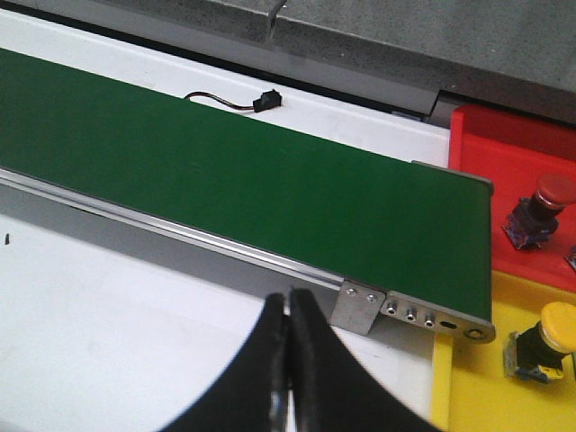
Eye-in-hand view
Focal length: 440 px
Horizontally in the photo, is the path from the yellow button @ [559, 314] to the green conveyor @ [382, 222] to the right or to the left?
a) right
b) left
b
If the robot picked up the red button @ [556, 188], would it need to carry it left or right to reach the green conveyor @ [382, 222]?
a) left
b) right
a
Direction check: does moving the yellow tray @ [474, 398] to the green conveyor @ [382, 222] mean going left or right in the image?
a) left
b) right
a
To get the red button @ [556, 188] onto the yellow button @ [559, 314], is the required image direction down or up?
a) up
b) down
b
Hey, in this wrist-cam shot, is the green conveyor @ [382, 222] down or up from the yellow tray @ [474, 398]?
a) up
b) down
a
